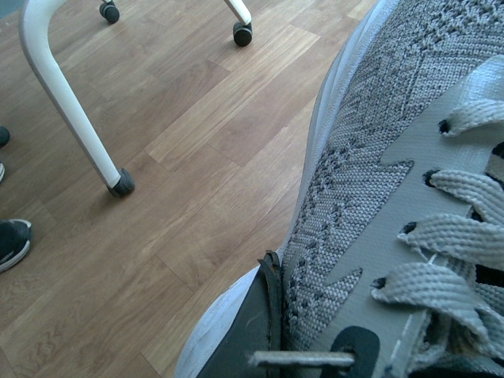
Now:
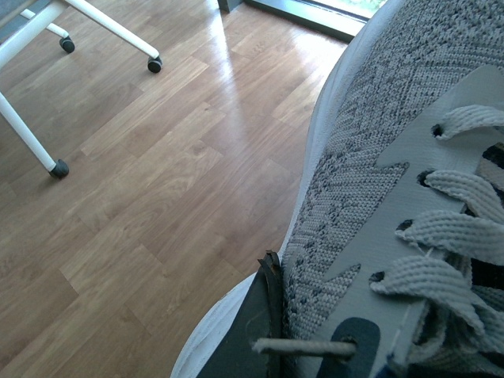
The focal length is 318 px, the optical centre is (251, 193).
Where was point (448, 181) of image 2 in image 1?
on the gripper
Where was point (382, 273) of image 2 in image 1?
on the gripper
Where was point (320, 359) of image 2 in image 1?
on the gripper
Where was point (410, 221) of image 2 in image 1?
on the gripper
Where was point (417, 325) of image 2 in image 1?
on the gripper
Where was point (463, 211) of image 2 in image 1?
on the gripper
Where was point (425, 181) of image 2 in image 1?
on the gripper
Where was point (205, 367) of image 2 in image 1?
on the gripper
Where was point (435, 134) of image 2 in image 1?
on the gripper
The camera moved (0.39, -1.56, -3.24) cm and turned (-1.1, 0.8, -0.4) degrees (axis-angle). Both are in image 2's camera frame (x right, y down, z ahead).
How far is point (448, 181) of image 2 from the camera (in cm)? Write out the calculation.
Same point in image 1: it moves with the camera, so can't triangulate
Depth ≈ 7.0 cm
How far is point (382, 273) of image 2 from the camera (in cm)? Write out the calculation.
Same point in image 1: it moves with the camera, so can't triangulate
Depth ≈ 6.7 cm
